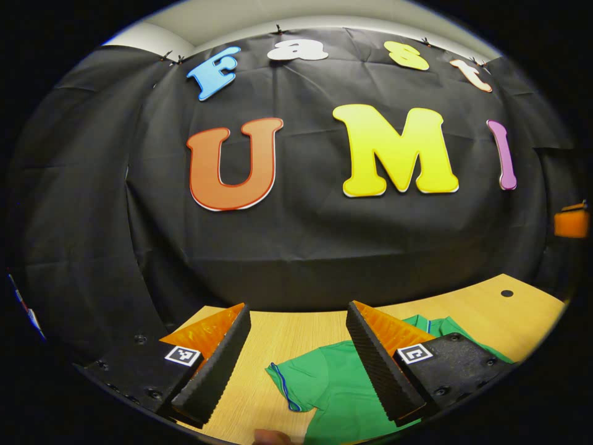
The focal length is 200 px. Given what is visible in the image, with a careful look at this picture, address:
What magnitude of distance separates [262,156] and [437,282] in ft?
2.079

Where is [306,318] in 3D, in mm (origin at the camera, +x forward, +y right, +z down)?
(449, 23, 278)

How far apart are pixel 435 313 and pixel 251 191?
594 millimetres

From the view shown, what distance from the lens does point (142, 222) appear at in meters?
0.526

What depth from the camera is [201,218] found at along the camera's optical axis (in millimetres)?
513

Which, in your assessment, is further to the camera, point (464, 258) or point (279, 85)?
point (279, 85)

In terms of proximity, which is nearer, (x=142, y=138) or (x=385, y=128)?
(x=385, y=128)

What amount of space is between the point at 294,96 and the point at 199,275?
0.688 m

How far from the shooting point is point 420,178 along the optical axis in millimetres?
417

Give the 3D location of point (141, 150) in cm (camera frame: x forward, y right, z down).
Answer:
(49.5, -55.0, -29.0)

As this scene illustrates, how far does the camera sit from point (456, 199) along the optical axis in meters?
0.399

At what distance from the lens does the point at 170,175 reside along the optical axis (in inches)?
20.44

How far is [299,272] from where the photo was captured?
0.485 metres

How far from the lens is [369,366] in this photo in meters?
0.079

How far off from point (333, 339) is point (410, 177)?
46.5cm

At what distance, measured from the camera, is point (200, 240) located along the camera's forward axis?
52.0 cm

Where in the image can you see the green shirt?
(338, 389)
